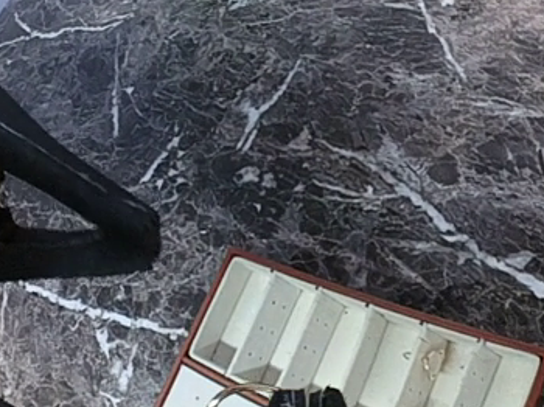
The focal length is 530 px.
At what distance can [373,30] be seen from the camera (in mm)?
311

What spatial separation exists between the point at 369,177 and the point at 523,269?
0.302 feet

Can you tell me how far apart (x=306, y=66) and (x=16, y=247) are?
0.230m

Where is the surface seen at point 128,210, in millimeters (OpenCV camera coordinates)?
(-32, 2, 117)

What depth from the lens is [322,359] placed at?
9.23 inches

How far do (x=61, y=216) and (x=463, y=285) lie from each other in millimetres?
272

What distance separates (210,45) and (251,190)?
0.427 ft

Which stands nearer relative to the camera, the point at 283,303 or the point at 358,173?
the point at 283,303

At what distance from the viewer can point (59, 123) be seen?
41.2cm

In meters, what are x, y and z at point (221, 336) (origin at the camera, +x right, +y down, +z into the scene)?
(-0.024, 0.063, 0.249)

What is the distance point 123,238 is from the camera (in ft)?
0.394

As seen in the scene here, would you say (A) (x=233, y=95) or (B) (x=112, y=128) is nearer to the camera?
(A) (x=233, y=95)

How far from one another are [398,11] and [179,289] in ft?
0.695

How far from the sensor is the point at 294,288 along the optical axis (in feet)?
0.794

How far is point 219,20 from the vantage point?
0.379 metres

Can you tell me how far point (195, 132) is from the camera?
0.338 meters

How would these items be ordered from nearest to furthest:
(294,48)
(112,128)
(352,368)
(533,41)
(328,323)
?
(352,368), (328,323), (533,41), (294,48), (112,128)

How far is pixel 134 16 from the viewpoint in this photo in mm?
433

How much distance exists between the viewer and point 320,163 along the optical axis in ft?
0.940

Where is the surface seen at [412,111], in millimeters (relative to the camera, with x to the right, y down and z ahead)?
(75, -49, 276)

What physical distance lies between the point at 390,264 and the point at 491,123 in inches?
3.49

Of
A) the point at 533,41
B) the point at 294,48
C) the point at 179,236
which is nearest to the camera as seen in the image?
the point at 533,41
